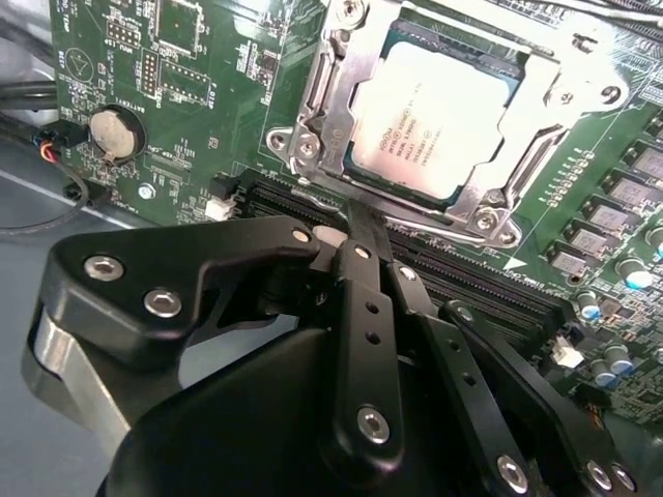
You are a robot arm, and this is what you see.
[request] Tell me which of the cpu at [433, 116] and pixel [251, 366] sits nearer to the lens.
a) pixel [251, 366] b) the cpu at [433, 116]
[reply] a
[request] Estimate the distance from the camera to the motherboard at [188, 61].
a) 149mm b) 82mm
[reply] a
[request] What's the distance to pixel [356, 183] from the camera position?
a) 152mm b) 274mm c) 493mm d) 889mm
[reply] a
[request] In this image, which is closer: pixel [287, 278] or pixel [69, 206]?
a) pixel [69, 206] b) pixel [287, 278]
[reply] b
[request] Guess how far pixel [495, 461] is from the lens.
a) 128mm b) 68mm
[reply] b
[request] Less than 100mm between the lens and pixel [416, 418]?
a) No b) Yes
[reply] b
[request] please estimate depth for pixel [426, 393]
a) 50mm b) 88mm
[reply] b
